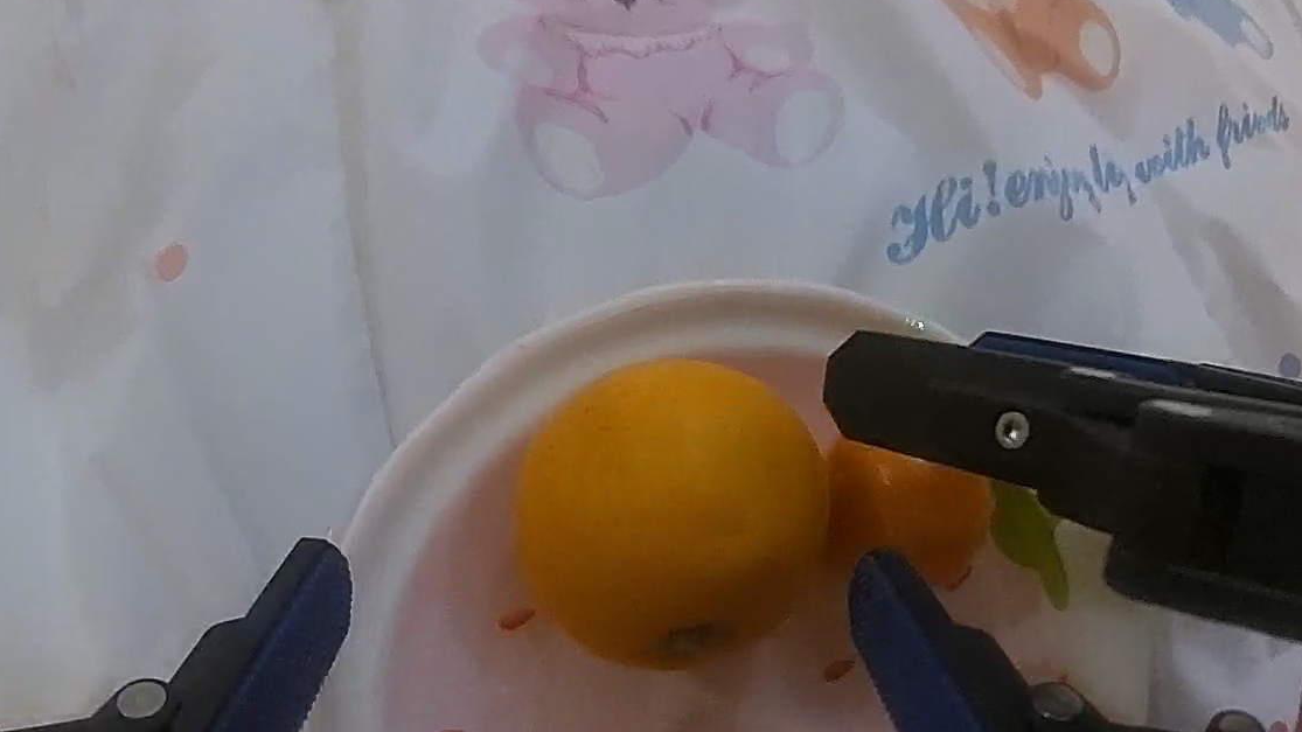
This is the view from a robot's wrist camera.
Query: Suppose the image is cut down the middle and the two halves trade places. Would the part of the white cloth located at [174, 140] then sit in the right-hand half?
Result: Yes
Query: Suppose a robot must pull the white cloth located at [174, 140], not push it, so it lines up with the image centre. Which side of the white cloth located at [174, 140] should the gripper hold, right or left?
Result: Right
